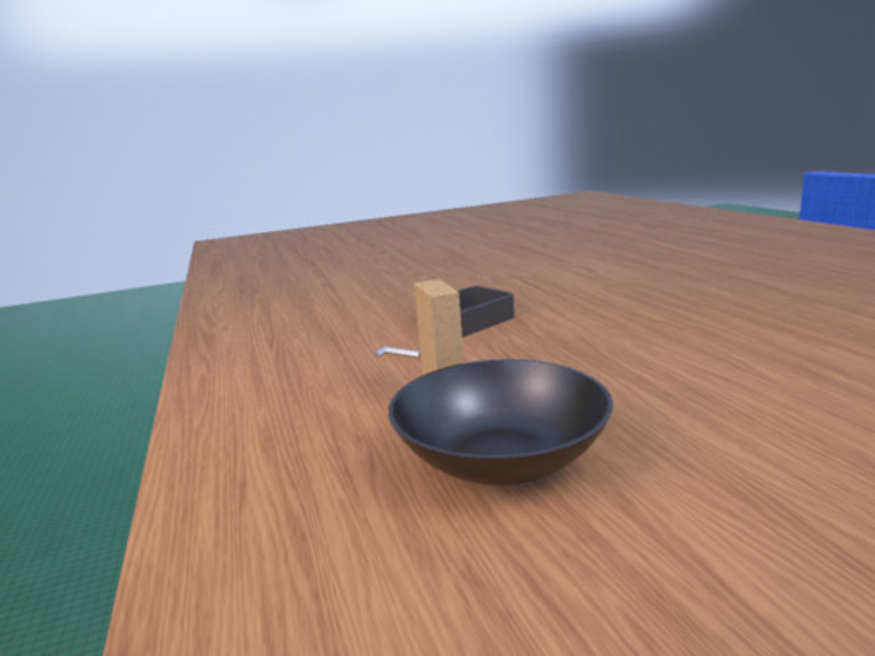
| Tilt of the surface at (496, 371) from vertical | 26 deg |
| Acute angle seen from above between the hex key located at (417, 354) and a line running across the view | 31 deg |
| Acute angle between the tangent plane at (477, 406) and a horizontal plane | 43 deg |
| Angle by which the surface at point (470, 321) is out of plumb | 0 deg |
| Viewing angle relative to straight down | 71 deg |
